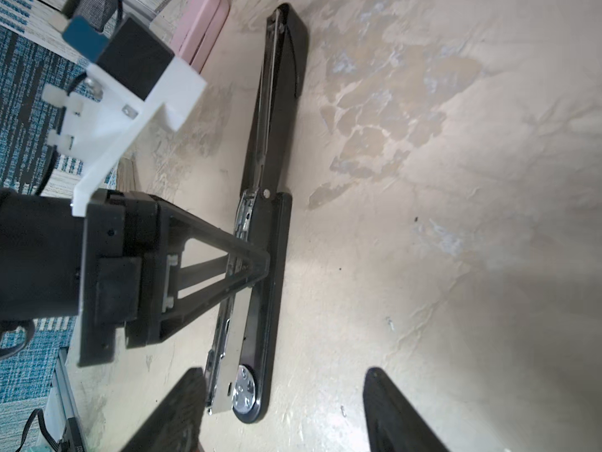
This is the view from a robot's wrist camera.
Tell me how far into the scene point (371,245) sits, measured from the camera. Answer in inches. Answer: 6.5
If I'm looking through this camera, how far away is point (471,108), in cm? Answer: 14.3
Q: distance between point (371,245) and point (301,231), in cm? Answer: 5.5
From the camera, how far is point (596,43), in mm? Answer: 119
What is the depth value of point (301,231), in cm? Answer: 20.1
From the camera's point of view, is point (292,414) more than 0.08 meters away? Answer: Yes
